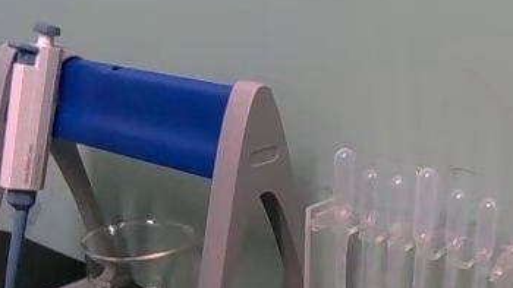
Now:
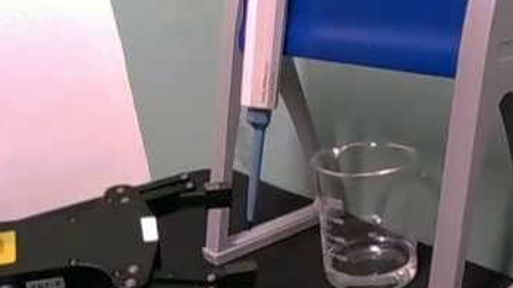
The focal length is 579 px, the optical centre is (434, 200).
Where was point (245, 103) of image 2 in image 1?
[4, 184]
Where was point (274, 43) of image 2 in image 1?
[41, 126]
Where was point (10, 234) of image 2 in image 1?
out of view
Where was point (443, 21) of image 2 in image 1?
[203, 125]
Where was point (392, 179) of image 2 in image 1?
[162, 262]
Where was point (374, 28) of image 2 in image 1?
[142, 123]
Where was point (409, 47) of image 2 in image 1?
[173, 146]
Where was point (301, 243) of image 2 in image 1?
out of view
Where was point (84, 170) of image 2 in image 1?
out of view
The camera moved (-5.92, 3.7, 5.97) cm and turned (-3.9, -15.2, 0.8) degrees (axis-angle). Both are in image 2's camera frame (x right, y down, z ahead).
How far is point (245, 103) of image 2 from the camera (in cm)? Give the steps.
Same point in image 1: (4, 184)
Lens distortion: too large to triangulate
Estimated depth ≈ 47.4 cm
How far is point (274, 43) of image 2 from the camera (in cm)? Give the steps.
Same point in image 1: (41, 126)
Lens distortion: too large to triangulate
Estimated depth ≈ 46.9 cm
